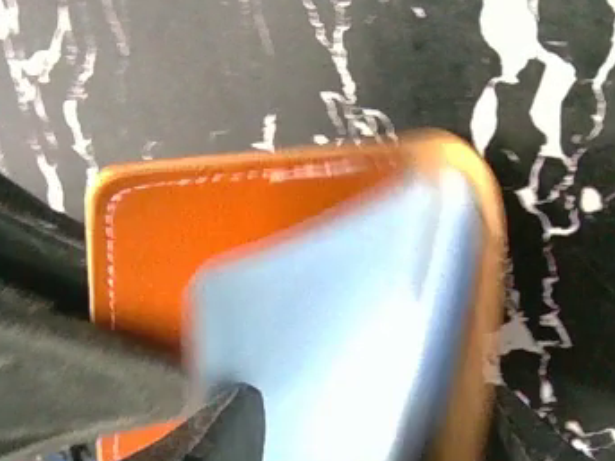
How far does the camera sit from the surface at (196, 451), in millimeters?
Roughly 105 mm.

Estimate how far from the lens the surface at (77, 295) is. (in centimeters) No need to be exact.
Its depth is about 16 cm.

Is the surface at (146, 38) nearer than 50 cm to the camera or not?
Yes

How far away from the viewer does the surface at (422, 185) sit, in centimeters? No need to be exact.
It's roughly 15 cm from the lens.

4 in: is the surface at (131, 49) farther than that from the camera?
Yes

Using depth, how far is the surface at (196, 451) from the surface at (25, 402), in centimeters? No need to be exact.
About 6 cm.

